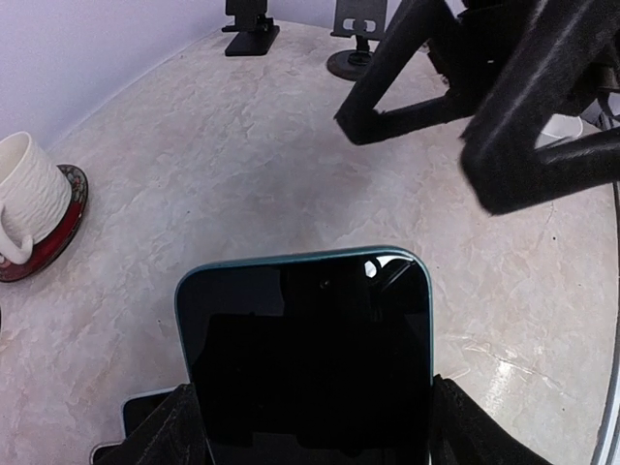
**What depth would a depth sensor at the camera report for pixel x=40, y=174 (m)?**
Around 0.258m.

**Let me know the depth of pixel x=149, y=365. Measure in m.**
Looks like 0.225m.

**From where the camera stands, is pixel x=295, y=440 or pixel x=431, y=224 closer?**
Pixel x=295, y=440.

